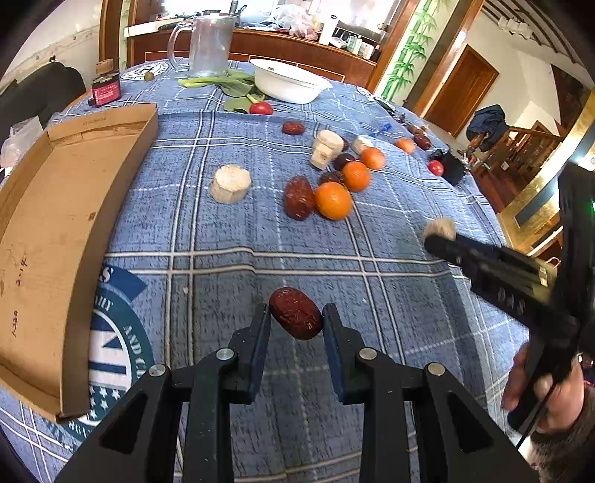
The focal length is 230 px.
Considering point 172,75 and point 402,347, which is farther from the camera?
point 172,75

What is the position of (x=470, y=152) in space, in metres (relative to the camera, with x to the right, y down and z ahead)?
(2.300, -1.299, 2.167)

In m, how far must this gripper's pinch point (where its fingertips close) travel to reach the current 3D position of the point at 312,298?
0.034

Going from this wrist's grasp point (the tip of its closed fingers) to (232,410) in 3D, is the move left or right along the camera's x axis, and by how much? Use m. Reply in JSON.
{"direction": "left", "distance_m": 0.037}

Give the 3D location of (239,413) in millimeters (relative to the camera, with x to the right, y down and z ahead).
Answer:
(-33, 94, 105)

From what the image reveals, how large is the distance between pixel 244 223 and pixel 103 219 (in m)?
0.114

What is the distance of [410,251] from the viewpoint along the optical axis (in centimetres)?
21.8

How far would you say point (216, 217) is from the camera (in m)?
0.177

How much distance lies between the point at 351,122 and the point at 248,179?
27.0cm

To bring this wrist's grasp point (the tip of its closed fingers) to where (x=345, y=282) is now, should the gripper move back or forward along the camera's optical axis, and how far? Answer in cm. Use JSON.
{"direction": "forward", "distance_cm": 4.7}

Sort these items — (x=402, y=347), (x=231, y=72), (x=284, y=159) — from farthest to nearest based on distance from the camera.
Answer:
(x=231, y=72) > (x=284, y=159) > (x=402, y=347)

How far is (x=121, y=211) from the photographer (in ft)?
0.506

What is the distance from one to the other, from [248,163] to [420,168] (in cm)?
27.5

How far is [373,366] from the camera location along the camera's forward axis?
0.068 metres

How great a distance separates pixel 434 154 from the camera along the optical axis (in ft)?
1.185

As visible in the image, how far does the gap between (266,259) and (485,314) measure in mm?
268

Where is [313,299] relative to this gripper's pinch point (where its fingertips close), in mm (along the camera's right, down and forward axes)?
(13, 1, 32)

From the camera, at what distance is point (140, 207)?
16.2 centimetres

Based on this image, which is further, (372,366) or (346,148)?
(346,148)

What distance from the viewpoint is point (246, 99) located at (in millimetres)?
305

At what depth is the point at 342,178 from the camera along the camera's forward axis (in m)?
0.222

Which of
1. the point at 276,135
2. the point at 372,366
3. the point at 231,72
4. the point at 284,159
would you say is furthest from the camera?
the point at 231,72

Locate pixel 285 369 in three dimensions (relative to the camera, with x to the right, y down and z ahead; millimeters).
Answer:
(-7, 75, 130)

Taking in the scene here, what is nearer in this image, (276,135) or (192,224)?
(192,224)

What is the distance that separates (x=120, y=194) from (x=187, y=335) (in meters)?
0.129

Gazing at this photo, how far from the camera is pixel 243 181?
183mm

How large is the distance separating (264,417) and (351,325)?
9.0 centimetres
